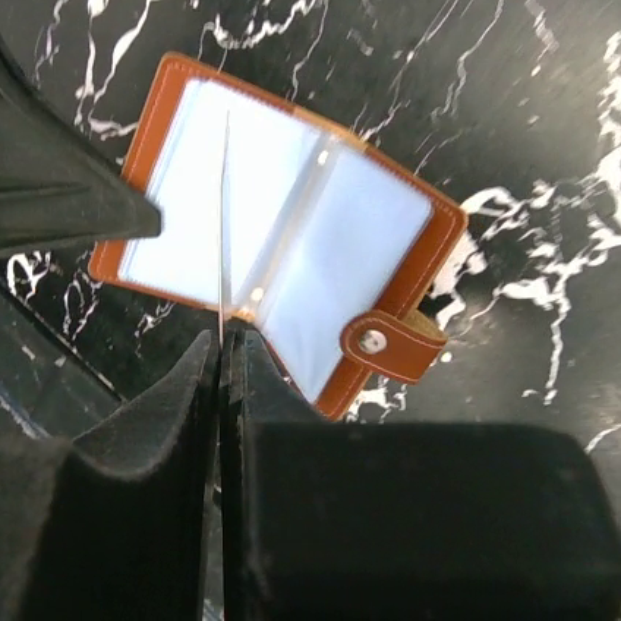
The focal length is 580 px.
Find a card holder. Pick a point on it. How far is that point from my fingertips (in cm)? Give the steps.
Where the fingertips would meet: at (224, 340), depth: about 14.9 cm
Card holder: at (390, 341), depth: about 19.8 cm
Forward = object depth - fingertip depth = 19.8 - 14.9 = 4.9 cm
Right of the fingertips: about 5.4 cm
Down from the fingertips: about 0.6 cm
Straight-line distance = sqrt(forward^2 + right^2 + down^2) = sqrt(4.9^2 + 5.4^2 + 0.6^2) = 7.3 cm
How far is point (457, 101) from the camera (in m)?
0.228
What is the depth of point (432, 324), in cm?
22.6
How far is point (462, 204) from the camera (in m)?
0.235
